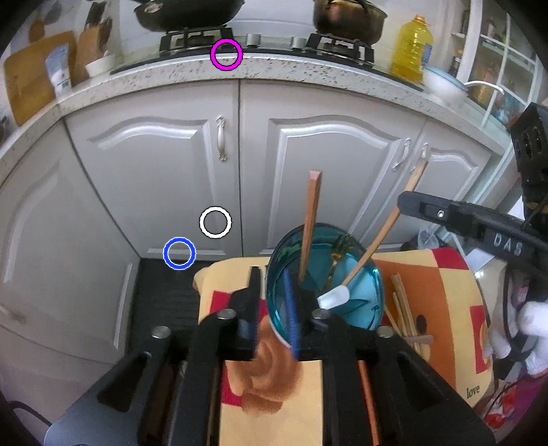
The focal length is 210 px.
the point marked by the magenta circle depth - 29 cm.
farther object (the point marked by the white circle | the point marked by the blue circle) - The point marked by the blue circle.
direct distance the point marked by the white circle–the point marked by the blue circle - 26 cm.
